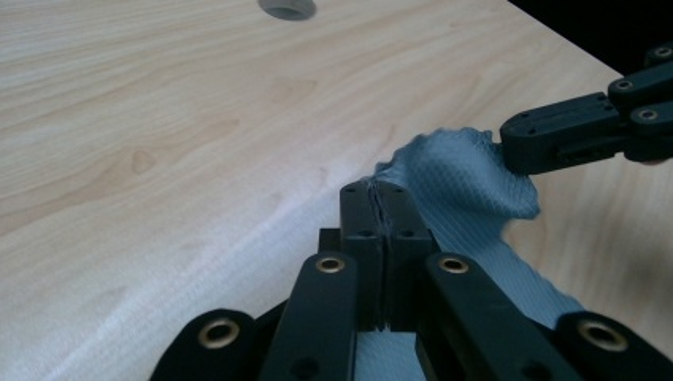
Depth to the cloth at [462, 178], please.
Options: 66mm | 117mm
=> 117mm
Give me the depth of the point at [203, 253].
Options: 163mm | 235mm | 112mm
=> 163mm
What depth does the camera see the point at [564, 305] at?
Options: 182mm | 91mm | 23mm | 46mm
=> 182mm
Quick one: depth of the point at [310, 277]?
Options: 31mm | 66mm
=> 66mm
Who is nearer to the camera, the point at [527, 304] or the point at [380, 151]?
Options: the point at [380, 151] | the point at [527, 304]
=> the point at [527, 304]
Quick one: the point at [167, 329] or the point at [513, 88], which is farther out from the camera?
Options: the point at [167, 329] | the point at [513, 88]
=> the point at [513, 88]
